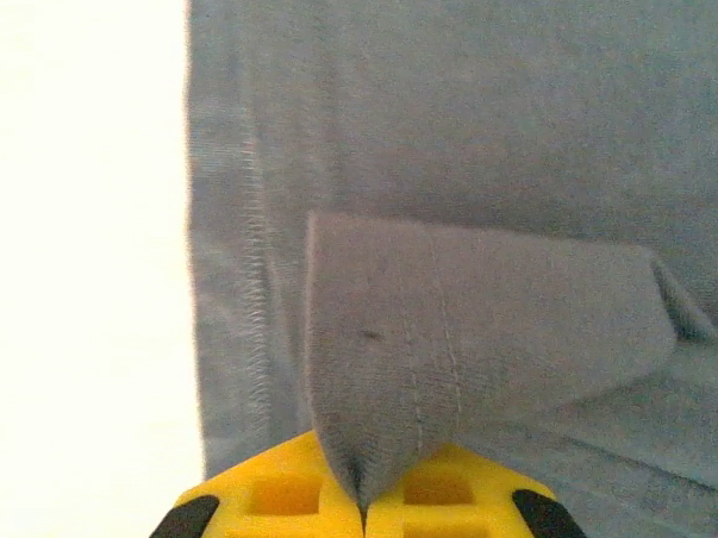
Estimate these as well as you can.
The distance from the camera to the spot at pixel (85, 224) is 14 centimetres.
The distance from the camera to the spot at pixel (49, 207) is 14 centimetres.
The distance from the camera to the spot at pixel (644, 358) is 10 centimetres.
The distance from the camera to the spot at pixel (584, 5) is 11 centimetres.
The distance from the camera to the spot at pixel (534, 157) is 12 centimetres.
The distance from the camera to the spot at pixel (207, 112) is 13 centimetres.
